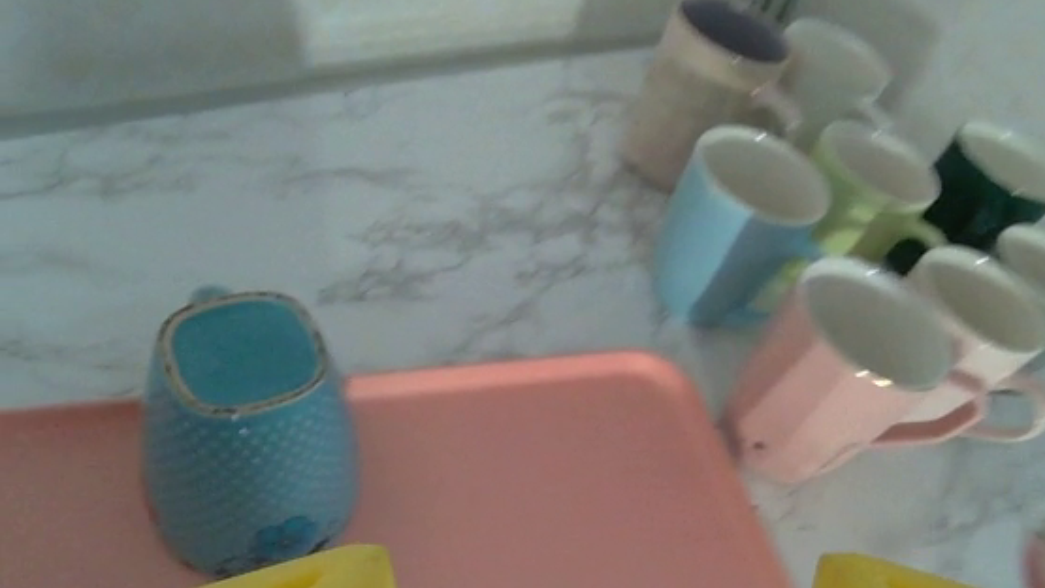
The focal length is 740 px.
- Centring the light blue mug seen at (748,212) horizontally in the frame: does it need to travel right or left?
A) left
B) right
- A
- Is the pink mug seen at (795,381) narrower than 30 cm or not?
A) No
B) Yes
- B
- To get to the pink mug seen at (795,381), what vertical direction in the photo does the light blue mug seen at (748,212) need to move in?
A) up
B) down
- B
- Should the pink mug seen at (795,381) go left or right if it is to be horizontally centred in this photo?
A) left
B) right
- A
